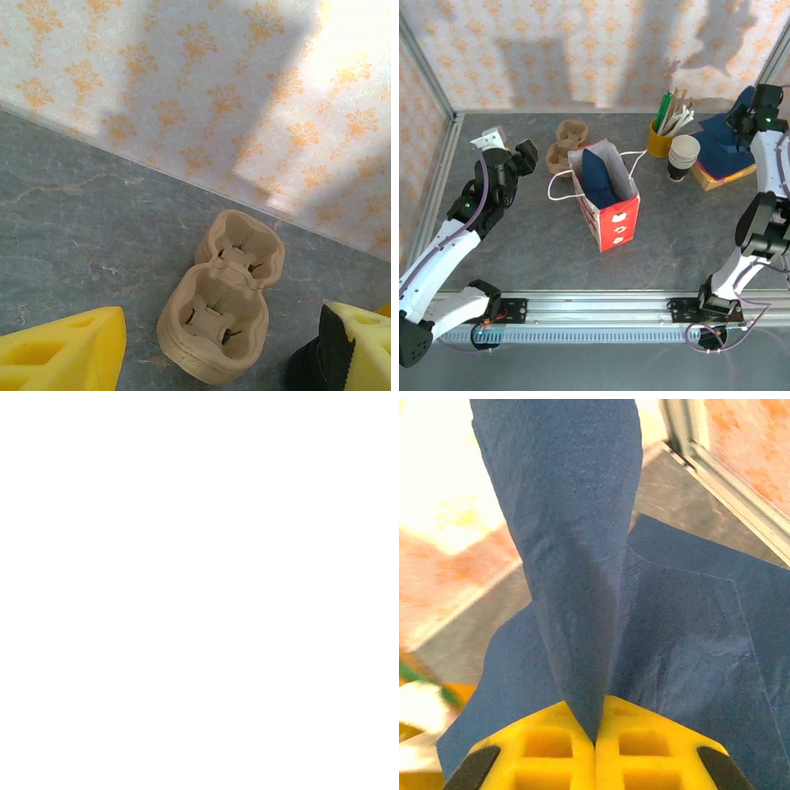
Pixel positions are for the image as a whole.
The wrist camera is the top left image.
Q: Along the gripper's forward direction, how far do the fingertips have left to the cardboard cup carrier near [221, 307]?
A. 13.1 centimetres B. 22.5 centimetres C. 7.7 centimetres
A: B
